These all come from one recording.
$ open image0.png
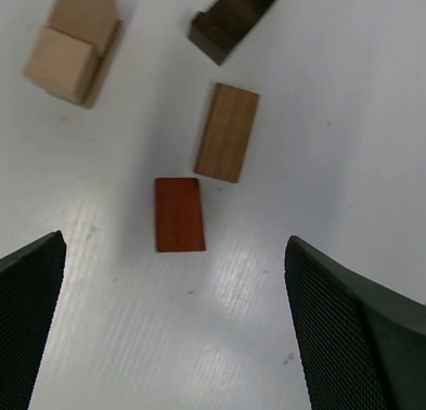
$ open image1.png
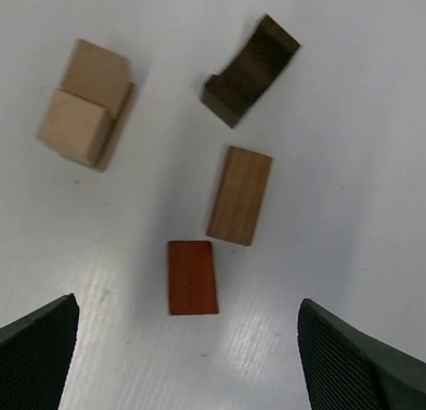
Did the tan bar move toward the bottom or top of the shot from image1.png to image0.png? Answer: Top
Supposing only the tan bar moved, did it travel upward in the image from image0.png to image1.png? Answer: No
